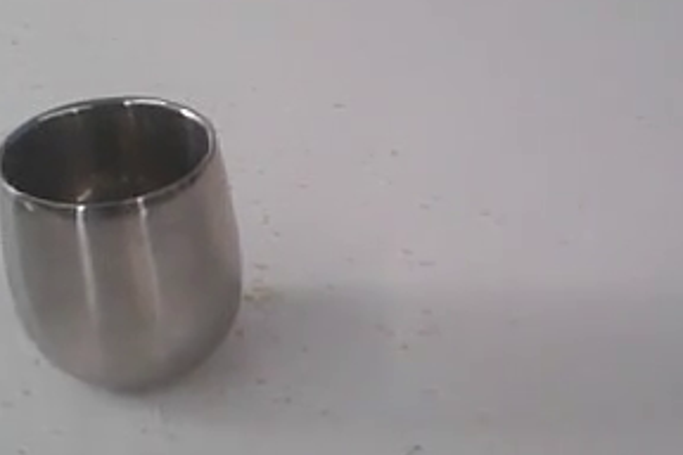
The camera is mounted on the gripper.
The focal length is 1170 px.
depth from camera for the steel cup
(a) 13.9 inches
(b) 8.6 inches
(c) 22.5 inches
a
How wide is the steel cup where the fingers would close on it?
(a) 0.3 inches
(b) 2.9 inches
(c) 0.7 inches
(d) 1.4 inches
b
